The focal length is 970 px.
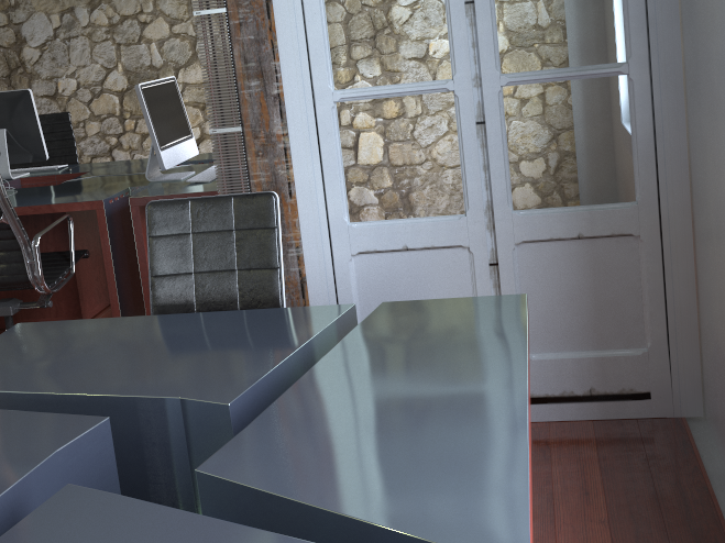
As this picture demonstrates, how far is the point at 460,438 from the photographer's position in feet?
5.85

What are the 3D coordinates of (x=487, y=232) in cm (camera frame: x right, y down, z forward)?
(42, -13, 324)

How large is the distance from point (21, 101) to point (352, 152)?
2810 mm

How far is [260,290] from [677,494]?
4.37 ft

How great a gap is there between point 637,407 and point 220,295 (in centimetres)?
143

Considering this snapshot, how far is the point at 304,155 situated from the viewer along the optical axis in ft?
10.6

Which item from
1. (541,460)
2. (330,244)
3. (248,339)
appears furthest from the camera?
(330,244)

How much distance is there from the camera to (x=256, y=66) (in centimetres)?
318

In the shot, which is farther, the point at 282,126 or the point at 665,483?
the point at 282,126

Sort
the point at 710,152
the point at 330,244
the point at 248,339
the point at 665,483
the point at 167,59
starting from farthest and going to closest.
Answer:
1. the point at 167,59
2. the point at 330,244
3. the point at 665,483
4. the point at 710,152
5. the point at 248,339

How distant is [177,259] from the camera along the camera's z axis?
304 cm

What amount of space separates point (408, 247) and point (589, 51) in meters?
0.87

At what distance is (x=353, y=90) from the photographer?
3167 mm

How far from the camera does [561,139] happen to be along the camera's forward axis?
10.2 feet

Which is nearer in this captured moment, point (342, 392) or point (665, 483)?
point (342, 392)

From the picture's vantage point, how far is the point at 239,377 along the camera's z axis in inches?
86.7

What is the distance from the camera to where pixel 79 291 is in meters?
5.06

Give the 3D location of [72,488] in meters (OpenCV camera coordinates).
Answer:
(-0.51, 0.38, 1.76)

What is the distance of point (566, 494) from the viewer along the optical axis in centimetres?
289

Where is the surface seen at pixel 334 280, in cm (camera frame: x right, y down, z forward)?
(-9, 3, 335)

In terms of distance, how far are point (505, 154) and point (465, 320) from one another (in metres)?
0.92

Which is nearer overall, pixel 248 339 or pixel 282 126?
pixel 248 339

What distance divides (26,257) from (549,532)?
2.46m
